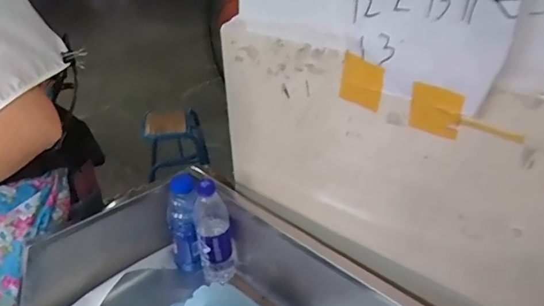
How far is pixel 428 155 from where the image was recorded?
0.564 meters

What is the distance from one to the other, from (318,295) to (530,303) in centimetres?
35.5

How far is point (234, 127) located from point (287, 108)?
0.137 m

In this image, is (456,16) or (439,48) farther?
(439,48)

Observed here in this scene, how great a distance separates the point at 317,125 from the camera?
0.661m

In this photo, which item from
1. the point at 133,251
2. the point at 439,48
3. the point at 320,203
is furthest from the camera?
the point at 133,251

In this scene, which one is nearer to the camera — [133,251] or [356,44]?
[356,44]

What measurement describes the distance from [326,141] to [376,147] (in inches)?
3.13

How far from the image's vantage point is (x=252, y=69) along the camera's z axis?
0.722 m

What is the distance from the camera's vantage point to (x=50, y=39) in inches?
25.06

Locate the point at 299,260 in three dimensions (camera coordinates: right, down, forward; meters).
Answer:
(0.049, 0.191, 0.812)

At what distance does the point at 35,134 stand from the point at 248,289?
0.474 m

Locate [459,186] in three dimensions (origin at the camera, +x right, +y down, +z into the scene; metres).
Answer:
(0.226, 0.040, 0.550)

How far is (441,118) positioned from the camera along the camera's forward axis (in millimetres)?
522

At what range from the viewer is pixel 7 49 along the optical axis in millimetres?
575

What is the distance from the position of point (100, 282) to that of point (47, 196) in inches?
7.67

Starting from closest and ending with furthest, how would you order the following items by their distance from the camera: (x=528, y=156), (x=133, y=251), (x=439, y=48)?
(x=528, y=156) → (x=439, y=48) → (x=133, y=251)

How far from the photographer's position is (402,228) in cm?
63.6

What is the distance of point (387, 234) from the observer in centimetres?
66.1

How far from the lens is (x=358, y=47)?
57.6 cm

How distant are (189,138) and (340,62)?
1605 mm

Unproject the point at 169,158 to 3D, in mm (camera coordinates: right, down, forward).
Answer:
(-492, 26, 2205)

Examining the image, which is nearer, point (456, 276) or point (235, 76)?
point (456, 276)
